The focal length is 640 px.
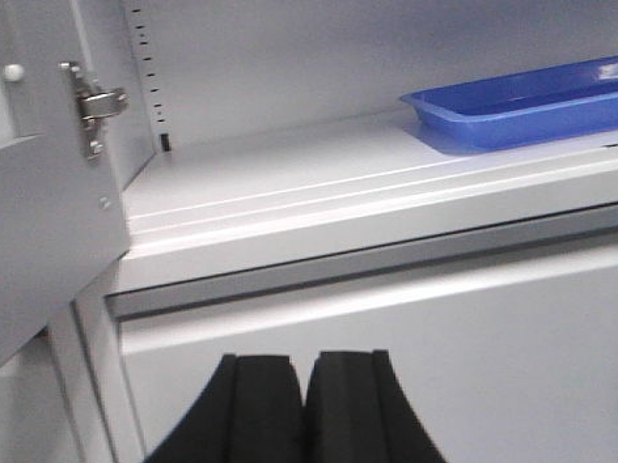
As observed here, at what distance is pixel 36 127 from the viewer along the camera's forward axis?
0.34 m

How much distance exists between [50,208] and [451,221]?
0.27m

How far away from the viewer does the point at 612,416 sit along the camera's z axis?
20.68 inches

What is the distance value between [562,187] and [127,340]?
33.1cm

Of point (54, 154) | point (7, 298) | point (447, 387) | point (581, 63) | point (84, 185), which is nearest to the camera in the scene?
point (7, 298)

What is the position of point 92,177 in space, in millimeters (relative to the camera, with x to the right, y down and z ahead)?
(-136, -34, 407)

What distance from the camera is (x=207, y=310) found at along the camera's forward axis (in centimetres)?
47.1

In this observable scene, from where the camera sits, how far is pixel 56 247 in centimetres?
34.5

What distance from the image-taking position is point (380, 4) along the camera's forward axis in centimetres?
83.8

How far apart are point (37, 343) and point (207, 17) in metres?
0.53

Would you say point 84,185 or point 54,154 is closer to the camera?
point 54,154

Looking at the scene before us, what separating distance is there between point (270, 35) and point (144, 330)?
19.48 inches

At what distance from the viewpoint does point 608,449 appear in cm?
53.4

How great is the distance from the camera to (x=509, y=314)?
1.595 ft

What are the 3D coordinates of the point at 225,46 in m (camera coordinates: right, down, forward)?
(-0.107, -0.239, 0.833)

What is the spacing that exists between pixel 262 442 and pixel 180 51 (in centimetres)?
80.1

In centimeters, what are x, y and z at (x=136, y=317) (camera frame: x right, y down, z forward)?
(-12.5, 6.2, 47.0)

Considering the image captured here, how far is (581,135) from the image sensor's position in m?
0.55

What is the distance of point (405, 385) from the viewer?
491 mm

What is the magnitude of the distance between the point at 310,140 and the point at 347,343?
1.079 ft

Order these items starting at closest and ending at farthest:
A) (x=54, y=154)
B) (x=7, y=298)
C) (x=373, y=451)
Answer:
(x=373, y=451) → (x=7, y=298) → (x=54, y=154)

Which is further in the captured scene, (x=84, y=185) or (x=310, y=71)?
(x=310, y=71)

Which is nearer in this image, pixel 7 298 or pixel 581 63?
pixel 7 298
